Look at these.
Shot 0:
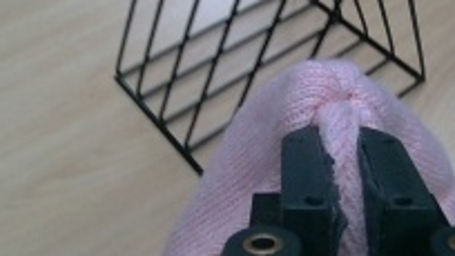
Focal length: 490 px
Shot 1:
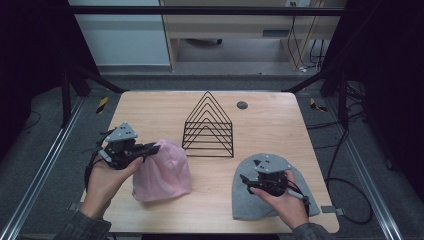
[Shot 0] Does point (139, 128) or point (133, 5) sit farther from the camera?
Point (133, 5), I'd say.

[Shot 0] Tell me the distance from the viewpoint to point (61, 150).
Roughly 359 millimetres from the viewpoint.

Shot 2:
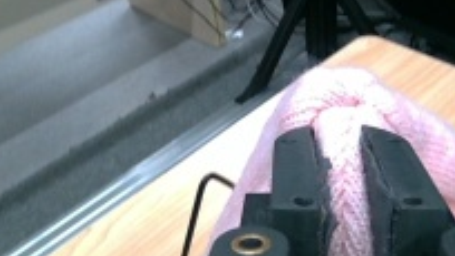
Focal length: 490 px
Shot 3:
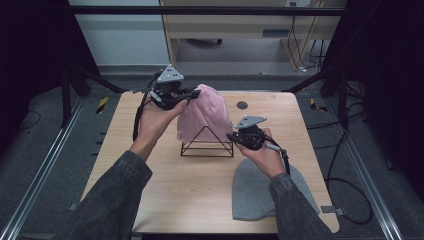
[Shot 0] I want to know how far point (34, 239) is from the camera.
Approximately 318 millimetres.

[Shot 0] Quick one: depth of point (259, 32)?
It's 423 millimetres away.

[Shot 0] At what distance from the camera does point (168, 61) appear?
It's about 406 millimetres away.

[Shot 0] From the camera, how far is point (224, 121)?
Roughly 365 millimetres from the viewpoint.

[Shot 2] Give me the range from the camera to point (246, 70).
The camera is 1652 millimetres from point (246, 70).

